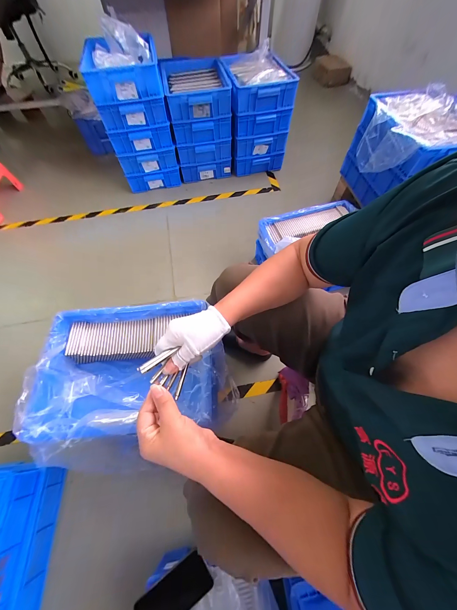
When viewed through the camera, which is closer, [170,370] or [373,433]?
[373,433]

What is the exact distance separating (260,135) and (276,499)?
144.4 centimetres

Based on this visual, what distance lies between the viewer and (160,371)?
1.068ft

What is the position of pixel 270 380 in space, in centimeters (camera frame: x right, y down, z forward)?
(15.1, 27.0, 80.5)

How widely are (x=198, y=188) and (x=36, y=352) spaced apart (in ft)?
3.72

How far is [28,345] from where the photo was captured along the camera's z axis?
86.5 cm

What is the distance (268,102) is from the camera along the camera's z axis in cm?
107.1

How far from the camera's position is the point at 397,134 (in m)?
0.77

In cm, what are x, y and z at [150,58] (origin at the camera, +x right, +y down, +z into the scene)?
(-30.0, -94.5, 86.3)

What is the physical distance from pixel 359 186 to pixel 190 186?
0.89 m

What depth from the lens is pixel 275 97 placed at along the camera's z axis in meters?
1.07

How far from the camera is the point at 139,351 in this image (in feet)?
2.01

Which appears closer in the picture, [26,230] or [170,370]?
[170,370]

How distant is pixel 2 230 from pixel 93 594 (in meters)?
1.49

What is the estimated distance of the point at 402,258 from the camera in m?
0.22

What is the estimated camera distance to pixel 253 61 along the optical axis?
115.9 cm

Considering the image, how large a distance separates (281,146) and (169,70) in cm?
64.3

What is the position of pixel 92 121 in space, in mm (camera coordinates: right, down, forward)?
(-728, -979, 1199)

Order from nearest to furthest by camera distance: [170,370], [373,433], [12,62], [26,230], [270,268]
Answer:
1. [373,433]
2. [170,370]
3. [270,268]
4. [26,230]
5. [12,62]

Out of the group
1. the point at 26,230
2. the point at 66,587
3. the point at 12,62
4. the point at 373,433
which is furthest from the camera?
the point at 12,62

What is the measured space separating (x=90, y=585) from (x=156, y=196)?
1547mm

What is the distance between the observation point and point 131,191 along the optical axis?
50.92 inches

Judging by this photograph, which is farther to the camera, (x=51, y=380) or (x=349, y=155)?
(x=349, y=155)
